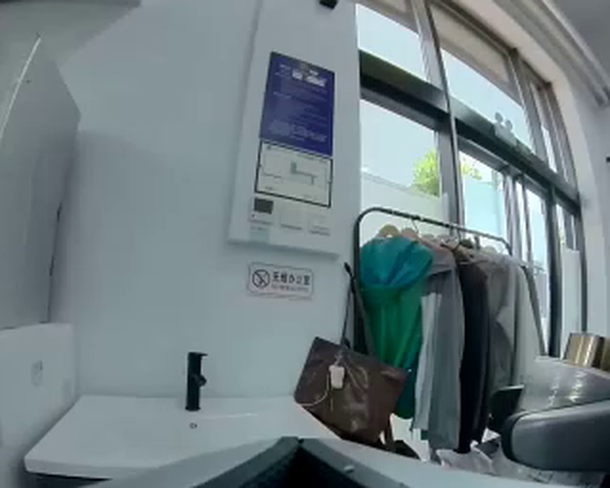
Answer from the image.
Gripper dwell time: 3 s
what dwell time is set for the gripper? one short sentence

The gripper dwell time is 3 s.

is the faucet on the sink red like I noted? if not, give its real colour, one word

Black

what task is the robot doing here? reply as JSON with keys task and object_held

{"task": "unclear, no manipulation visible", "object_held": null}

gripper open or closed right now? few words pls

Looks closed, tips together

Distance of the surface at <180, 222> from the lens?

roughly 92.5 cm

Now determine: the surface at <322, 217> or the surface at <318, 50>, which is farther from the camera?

the surface at <318, 50>

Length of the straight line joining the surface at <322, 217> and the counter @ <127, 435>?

roughly 92.7 cm

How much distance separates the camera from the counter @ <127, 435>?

roughly 49.8 cm

